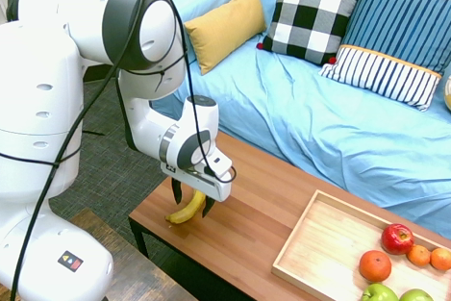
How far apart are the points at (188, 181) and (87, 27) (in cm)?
60.0
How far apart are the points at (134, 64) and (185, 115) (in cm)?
37.8
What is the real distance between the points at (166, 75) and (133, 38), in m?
0.187
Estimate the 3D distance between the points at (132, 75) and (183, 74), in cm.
8.6
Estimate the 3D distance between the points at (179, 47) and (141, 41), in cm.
16.6
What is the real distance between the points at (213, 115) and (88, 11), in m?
0.458
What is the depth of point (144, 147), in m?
0.843
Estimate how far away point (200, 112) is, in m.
0.841
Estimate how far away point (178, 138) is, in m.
0.805
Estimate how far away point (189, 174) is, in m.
0.989
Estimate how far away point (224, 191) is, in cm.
95.1
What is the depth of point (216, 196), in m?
0.970
